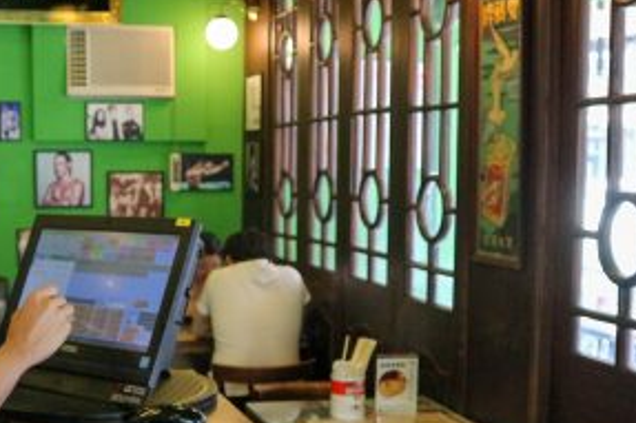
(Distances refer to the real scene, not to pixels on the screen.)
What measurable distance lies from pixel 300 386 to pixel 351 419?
1.68 ft

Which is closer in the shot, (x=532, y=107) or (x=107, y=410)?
(x=107, y=410)

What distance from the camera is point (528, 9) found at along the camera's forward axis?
10.8 ft

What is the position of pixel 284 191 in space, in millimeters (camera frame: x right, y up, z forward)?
(-183, 105, 5950)

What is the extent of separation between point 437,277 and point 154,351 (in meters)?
2.06

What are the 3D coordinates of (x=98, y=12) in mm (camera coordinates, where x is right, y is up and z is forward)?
(-1274, 1154, 6389)

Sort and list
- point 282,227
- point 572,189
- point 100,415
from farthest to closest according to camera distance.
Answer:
point 282,227
point 572,189
point 100,415

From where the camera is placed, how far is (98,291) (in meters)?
2.18

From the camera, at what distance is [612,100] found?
2.98m

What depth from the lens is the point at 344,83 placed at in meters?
4.92

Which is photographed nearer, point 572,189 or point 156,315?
point 156,315

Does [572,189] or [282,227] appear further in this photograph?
[282,227]

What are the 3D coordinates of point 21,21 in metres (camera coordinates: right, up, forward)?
(-1.70, 1.09, 6.26)

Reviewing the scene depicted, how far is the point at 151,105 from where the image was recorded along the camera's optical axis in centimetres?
659

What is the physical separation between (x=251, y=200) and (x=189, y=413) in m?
4.54

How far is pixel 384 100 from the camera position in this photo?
4489mm

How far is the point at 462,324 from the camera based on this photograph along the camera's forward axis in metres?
3.72

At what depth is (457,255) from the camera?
3.78 metres

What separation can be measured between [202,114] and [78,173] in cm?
83

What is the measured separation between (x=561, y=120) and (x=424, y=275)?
109cm

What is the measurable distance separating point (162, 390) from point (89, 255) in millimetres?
342

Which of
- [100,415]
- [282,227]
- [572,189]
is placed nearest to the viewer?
[100,415]

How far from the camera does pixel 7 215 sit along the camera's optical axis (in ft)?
20.9
